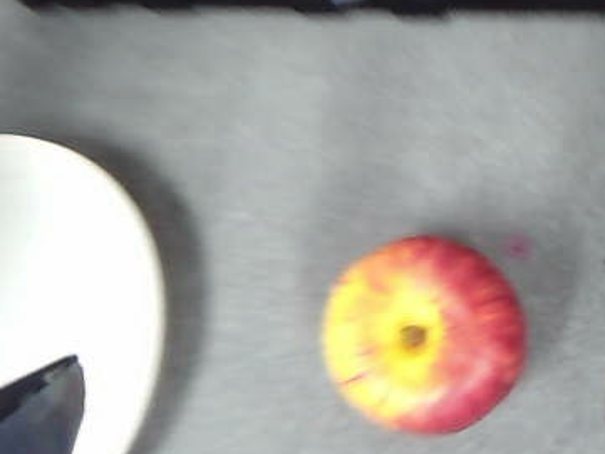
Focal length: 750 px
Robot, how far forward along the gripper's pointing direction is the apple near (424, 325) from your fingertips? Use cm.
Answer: 11.2 cm.
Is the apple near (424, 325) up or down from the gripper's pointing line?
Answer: Down.
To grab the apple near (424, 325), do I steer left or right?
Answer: Right.
